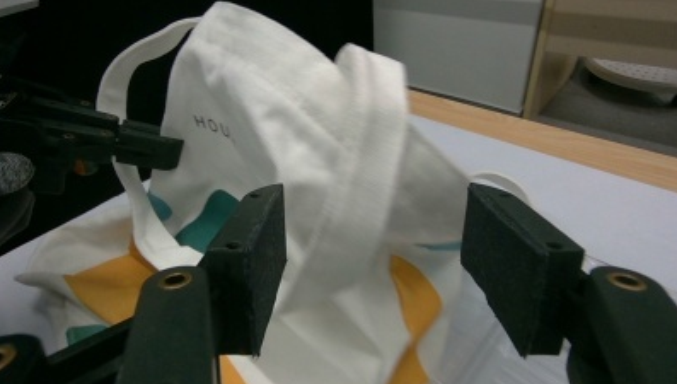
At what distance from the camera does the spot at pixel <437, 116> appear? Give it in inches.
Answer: Around 21 in
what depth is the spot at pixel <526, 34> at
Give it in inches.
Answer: Around 51 in
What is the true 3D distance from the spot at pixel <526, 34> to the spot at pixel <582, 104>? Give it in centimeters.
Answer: Around 51 cm
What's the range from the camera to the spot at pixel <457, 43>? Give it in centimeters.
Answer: Around 147 cm
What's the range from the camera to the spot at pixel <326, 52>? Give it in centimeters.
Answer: Around 157 cm
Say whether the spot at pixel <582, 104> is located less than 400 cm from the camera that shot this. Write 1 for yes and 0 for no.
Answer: 1
